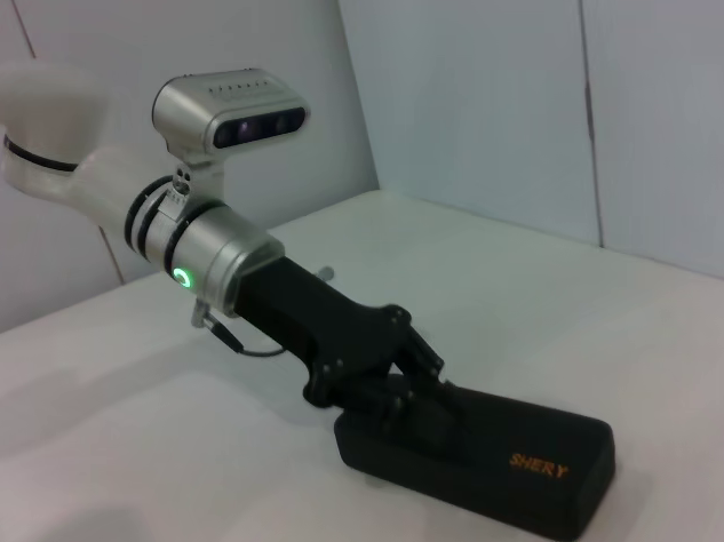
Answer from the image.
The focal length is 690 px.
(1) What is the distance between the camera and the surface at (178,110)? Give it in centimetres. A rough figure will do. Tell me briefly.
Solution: It's roughly 45 cm from the lens.
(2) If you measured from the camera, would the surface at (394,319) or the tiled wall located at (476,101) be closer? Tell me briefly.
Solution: The surface at (394,319) sits closer.
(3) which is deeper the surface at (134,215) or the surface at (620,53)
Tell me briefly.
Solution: The surface at (620,53), it's more distant.
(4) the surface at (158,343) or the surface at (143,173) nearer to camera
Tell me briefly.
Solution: The surface at (143,173) is in front.
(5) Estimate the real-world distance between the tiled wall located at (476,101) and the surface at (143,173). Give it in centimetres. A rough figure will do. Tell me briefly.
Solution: They're about 49 cm apart.
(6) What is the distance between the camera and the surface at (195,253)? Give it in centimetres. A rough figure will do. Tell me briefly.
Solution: Close to 49 cm.
